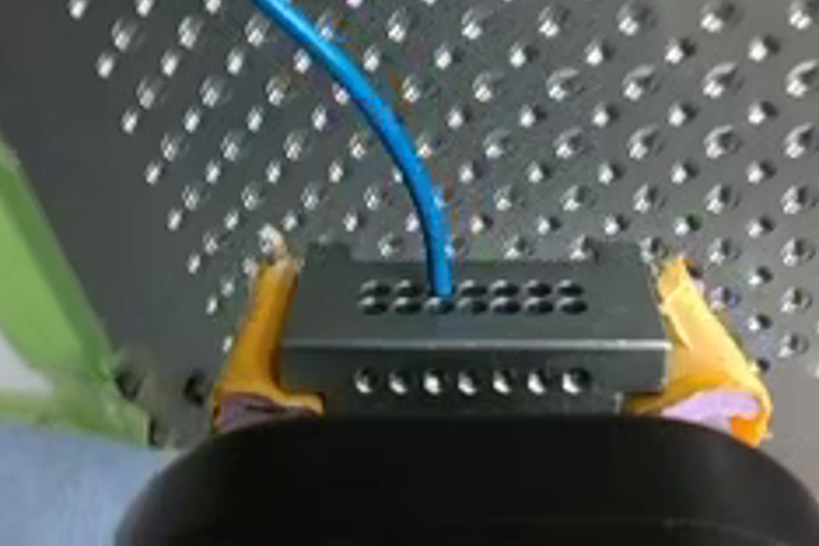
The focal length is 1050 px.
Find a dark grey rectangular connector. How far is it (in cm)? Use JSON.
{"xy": [547, 337], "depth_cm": 12.1}
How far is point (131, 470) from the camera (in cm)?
44.4
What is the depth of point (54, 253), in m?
0.364
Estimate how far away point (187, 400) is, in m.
0.407
